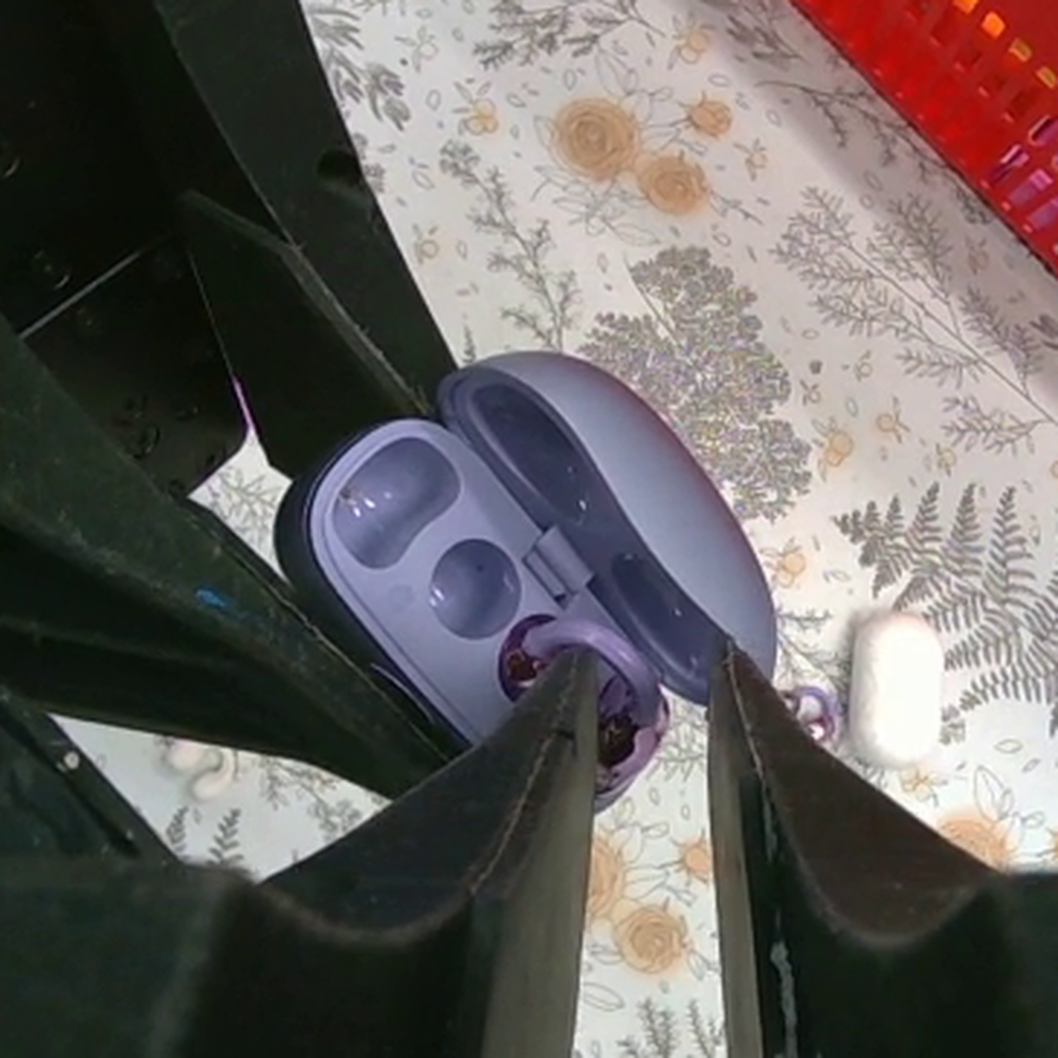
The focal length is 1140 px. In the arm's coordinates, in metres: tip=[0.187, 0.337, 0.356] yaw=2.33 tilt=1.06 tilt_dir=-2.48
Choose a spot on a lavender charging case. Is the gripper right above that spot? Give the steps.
Lavender charging case: at (555, 500)
Going straight down, the gripper lands at: (637, 676)
Error right in the image ~ -0.012 m
Error up in the image ~ 0.024 m
Image right, in the arm's axes = (cos(yaw), sin(yaw)) = (cos(2.33), sin(2.33)) = (-0.688, 0.725)
Image up, in the arm's axes = (-sin(yaw), cos(yaw)) = (-0.725, -0.688)
Move = error right * image right + error up * image up = -0.012 * (-0.688, 0.725) + 0.024 * (-0.725, -0.688) = (-0.009, -0.025) m
Goal = tip + move = (0.187, 0.337) + (-0.009, -0.025) = (0.178, 0.312) m
Distance to move = sqrt((-0.009)**2 + (-0.025)**2) = 0.027 m
Lined up (within 0.02 m)? 0.027 >= 0.02, so no
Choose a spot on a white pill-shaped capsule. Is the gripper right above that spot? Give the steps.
White pill-shaped capsule: at (897, 702)
Going straight down, the gripper lands at: (637, 676)
Error right in the image ~ 0.153 m
Error up in the image ~ 0.003 m
Image right, in the arm's axes = (cos(yaw), sin(yaw)) = (cos(2.33), sin(2.33)) = (-0.688, 0.725)
Image up, in the arm's axes = (-sin(yaw), cos(yaw)) = (-0.725, -0.688)
Move = error right * image right + error up * image up = 0.153 * (-0.688, 0.725) + 0.003 * (-0.725, -0.688) = (-0.107, 0.109) m
Goal = tip + move = (0.187, 0.337) + (-0.107, 0.109) = (0.080, 0.446) m
Distance to move = sqrt((-0.107)**2 + 0.109**2) = 0.153 m
Lined up (within 0.02 m)? 0.153 >= 0.02, so no
